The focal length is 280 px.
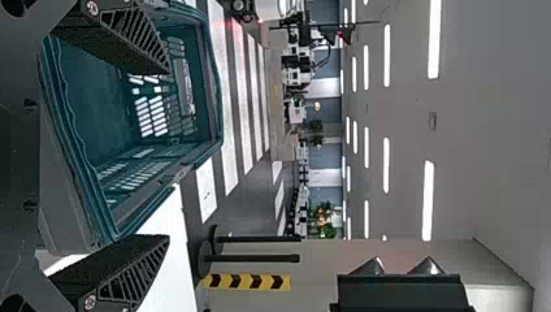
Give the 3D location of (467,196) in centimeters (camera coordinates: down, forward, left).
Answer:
(46.4, 306.4, -209.9)

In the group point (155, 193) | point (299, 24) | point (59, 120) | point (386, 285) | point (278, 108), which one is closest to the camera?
point (59, 120)

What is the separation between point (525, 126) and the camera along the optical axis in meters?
2.208

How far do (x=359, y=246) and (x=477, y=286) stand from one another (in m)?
1.051

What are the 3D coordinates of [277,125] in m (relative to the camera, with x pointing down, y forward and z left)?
(-0.736, 7.113, -0.046)

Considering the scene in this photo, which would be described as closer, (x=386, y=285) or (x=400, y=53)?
(x=386, y=285)

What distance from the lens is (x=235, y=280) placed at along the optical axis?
2.520 meters

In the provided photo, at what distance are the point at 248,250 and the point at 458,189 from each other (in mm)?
2512

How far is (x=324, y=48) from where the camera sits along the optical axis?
1189.6 centimetres

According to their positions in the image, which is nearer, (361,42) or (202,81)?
(202,81)

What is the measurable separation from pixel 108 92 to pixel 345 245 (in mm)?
3002

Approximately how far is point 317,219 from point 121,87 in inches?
417.68

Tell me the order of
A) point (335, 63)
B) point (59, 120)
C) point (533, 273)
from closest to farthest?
point (59, 120) < point (533, 273) < point (335, 63)

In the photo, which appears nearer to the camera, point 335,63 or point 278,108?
point 278,108

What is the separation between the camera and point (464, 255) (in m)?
2.670

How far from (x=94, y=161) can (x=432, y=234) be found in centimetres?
450.3

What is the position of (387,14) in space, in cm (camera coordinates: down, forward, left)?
(-293.0, 586.1, -235.1)

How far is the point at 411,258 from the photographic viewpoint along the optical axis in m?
2.697

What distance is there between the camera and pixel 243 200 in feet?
13.500

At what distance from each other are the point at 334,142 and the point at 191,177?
33.435ft

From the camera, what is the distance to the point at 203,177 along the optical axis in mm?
2695

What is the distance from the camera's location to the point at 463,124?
10.170 ft

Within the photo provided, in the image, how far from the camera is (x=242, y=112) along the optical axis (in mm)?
4223
